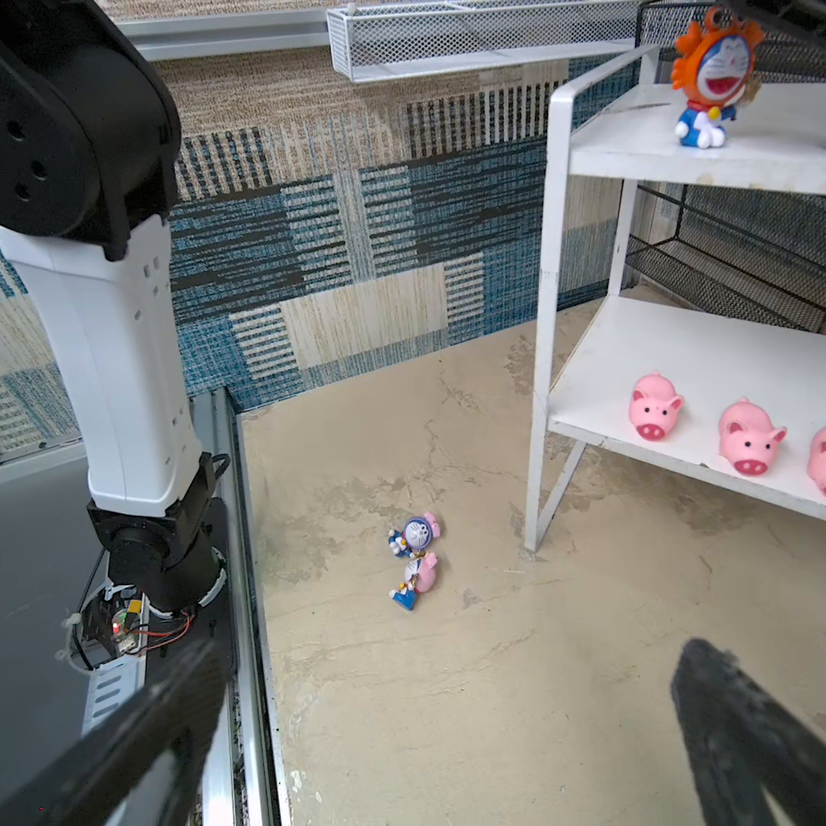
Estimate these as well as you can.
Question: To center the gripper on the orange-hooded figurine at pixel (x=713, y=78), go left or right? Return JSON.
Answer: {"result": "right"}

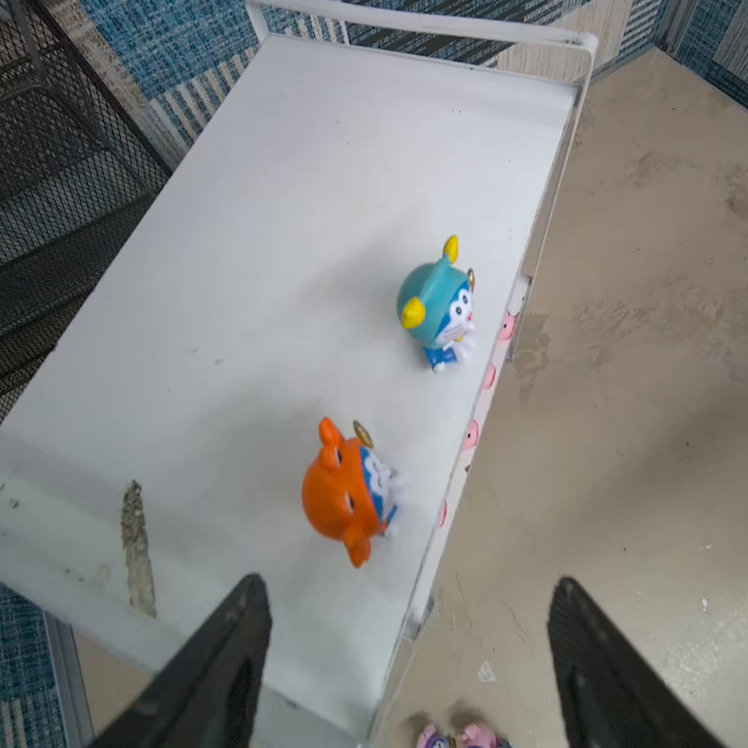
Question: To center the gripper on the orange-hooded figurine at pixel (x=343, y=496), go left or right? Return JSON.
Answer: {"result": "left"}

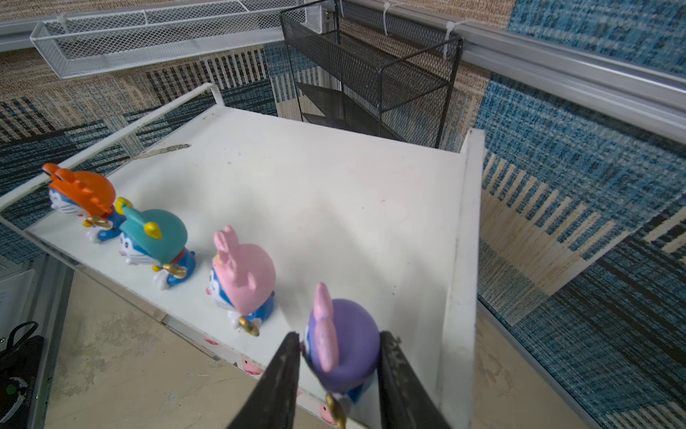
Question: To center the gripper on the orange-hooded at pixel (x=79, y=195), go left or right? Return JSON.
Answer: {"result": "left"}

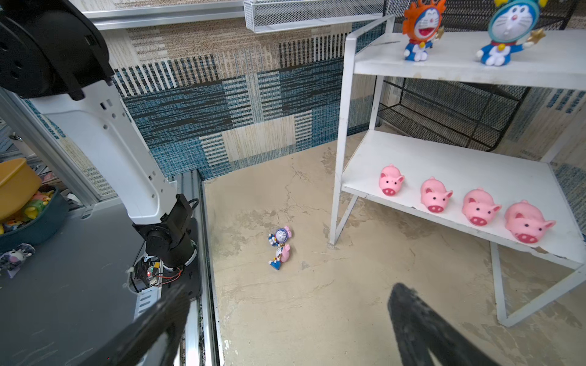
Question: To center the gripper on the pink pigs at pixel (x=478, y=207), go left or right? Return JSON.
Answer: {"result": "right"}

